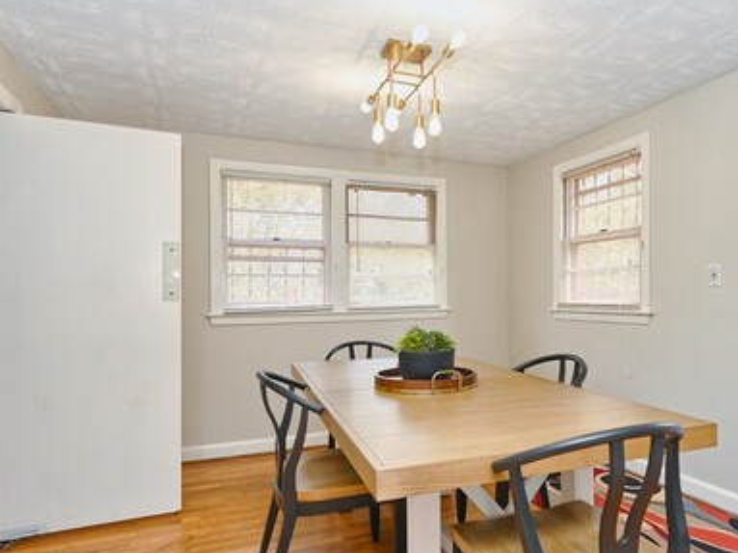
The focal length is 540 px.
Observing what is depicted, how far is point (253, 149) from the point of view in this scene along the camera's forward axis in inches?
167

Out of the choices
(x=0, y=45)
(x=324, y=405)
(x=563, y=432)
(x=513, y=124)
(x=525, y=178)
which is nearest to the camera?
(x=563, y=432)

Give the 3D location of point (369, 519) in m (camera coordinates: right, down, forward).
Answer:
(0.01, 1.31, 2.84)

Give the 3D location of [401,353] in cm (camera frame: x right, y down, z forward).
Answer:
(15, 33, 223)

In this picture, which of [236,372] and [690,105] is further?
[236,372]

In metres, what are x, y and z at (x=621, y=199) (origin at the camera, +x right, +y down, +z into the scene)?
(1.77, -0.54, 3.55)

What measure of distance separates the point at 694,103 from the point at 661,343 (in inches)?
56.1

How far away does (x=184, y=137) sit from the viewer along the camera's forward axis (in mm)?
4122

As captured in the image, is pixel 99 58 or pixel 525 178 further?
pixel 525 178

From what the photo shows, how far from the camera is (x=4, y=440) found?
9.10 feet

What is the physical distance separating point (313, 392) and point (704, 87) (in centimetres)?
267

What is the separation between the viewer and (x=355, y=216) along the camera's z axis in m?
4.48

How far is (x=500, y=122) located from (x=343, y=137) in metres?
1.17

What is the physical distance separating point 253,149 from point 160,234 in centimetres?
143

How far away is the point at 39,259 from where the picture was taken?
112 inches

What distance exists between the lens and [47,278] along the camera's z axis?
9.37ft

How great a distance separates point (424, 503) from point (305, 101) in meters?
2.55

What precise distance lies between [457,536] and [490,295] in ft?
11.1

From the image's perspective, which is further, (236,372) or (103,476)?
(236,372)

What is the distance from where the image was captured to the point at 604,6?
2.16 metres

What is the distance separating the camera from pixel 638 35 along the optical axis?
93.6 inches

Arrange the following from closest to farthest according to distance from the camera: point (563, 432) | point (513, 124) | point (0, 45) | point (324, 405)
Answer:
point (563, 432) < point (324, 405) < point (0, 45) < point (513, 124)

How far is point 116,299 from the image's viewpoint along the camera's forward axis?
2951 millimetres
